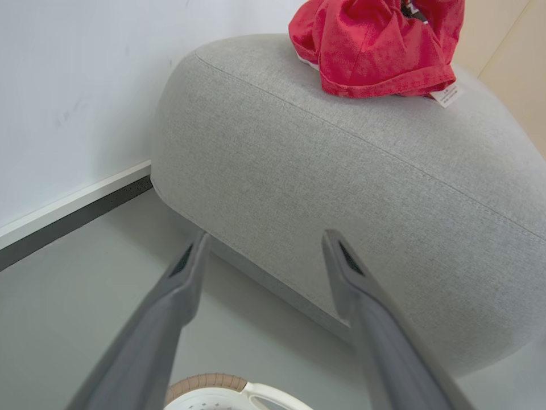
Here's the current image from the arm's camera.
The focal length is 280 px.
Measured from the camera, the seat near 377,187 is 28.8 cm away.
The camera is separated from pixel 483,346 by 29.7 cm.
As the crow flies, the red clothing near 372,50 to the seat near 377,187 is 13.9 cm.
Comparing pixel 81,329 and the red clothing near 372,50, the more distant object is pixel 81,329.
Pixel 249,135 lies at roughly 32.2 cm from the camera.
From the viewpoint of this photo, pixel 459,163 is 28.8 cm away.
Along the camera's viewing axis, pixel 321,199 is 30.8 cm out.
